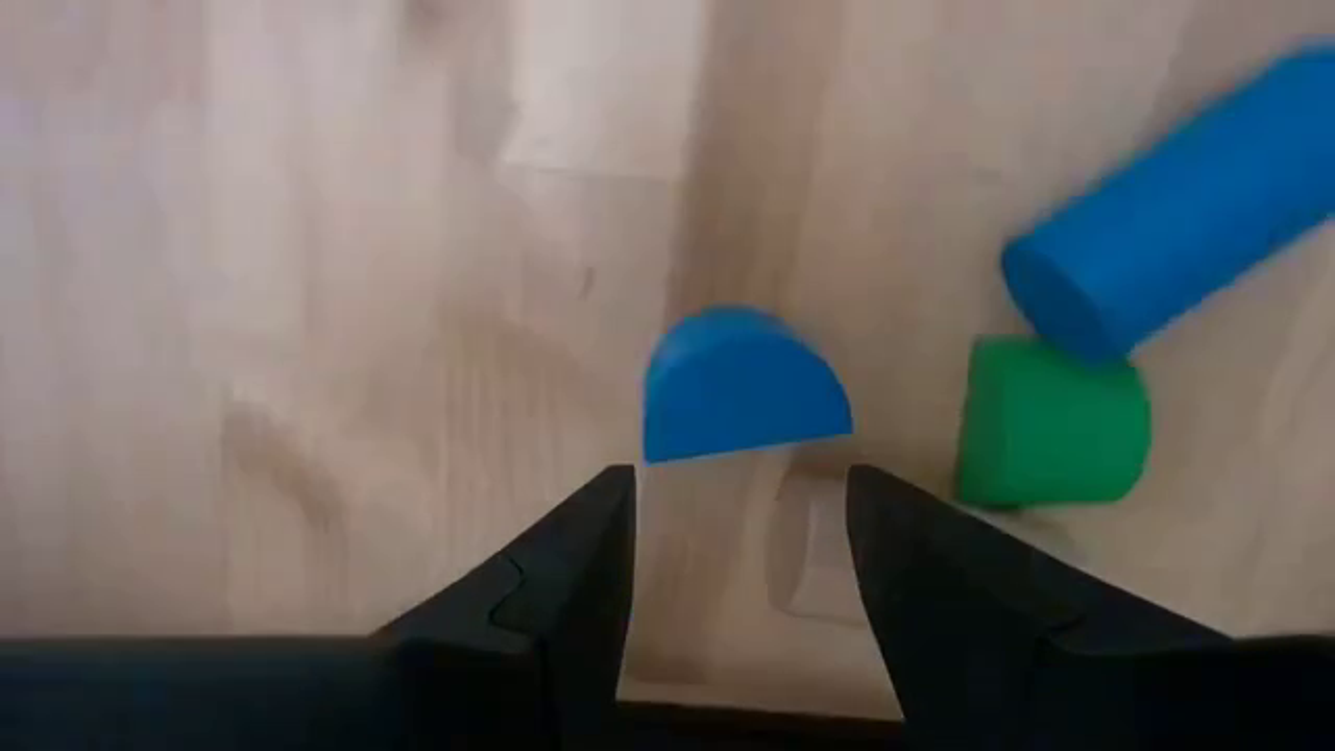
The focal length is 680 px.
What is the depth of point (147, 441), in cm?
14.7
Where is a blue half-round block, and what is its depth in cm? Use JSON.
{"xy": [743, 393], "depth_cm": 12.1}
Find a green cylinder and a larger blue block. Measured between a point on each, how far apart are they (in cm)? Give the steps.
Green cylinder: at (1054, 430), depth ≈ 13.6 cm
Larger blue block: at (1225, 190), depth ≈ 11.6 cm
Gap across the image ≈ 4.7 cm
Depth gap = 13.6 − 11.6 = 2.0 cm
Total distance = √(gap across the image² + depth gap²) = √(4.7² + 2.0²) = 5.1 cm
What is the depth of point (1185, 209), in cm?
11.8
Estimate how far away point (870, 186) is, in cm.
13.8
